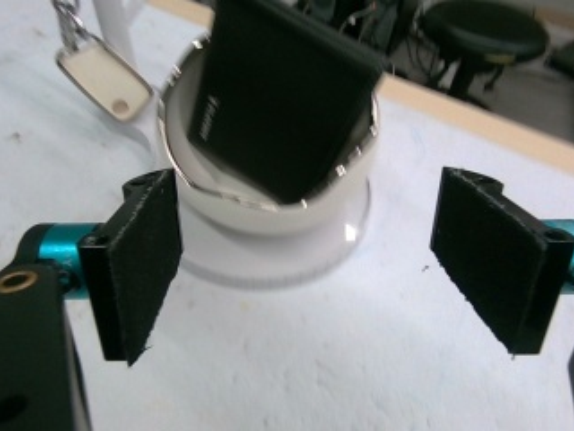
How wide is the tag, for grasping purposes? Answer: 4.0 centimetres
